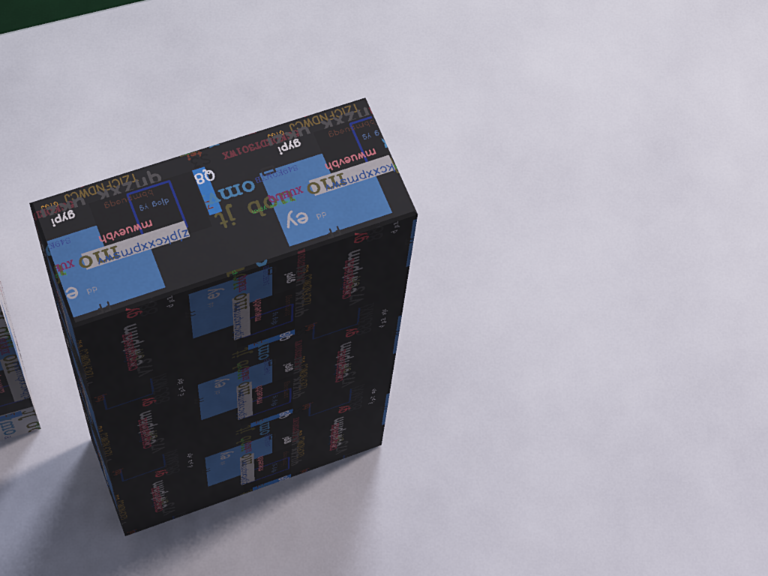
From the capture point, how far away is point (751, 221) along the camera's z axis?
2.081ft

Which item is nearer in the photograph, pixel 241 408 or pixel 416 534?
pixel 241 408

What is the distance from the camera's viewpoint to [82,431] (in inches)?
23.16

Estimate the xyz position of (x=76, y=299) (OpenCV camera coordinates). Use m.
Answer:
(-0.072, 0.003, 0.427)

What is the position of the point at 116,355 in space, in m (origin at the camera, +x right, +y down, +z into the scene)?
(-0.066, 0.017, 0.448)

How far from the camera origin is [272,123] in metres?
0.640

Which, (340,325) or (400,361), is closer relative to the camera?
(340,325)

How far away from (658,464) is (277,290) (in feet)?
0.632

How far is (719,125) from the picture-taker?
0.650 metres

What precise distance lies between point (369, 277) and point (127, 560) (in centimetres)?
15.8

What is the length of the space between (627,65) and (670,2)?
1.29 inches

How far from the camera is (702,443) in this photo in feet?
1.963

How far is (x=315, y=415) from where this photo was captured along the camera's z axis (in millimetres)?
542

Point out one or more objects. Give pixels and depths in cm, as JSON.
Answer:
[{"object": "box", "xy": [233, 309], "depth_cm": 45.1}]

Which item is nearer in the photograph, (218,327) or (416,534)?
(218,327)

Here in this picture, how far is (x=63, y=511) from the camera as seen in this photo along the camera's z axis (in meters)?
0.577

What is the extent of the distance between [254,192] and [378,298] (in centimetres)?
5.5

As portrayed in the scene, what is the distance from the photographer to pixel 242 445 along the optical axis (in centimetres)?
54.1
